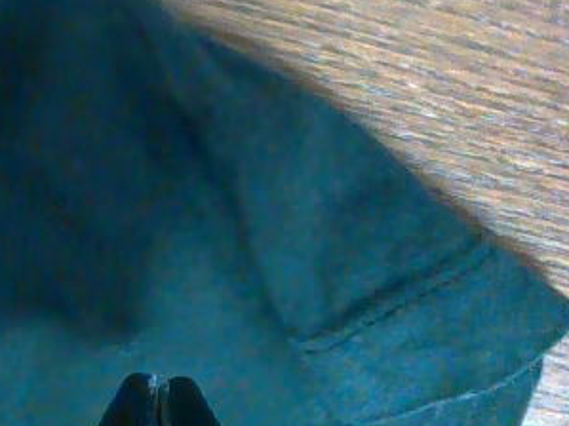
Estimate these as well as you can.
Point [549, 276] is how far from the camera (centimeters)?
13.6 centimeters
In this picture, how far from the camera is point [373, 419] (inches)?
5.1 inches
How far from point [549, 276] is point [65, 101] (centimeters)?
10.1 centimeters
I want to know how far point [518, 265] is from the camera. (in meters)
0.132 meters
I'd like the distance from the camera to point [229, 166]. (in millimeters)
113 millimeters
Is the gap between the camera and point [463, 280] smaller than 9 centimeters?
no
